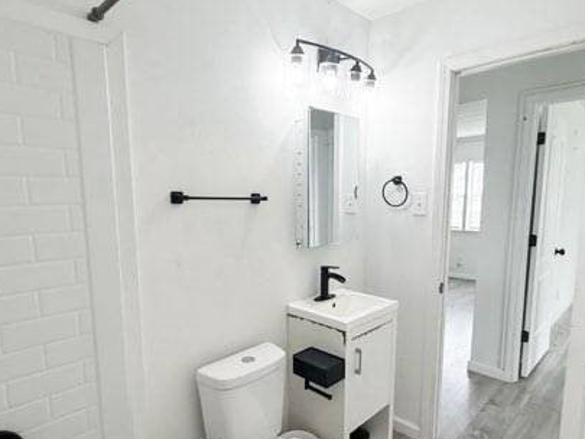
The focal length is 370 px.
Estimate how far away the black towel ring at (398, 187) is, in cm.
212.3
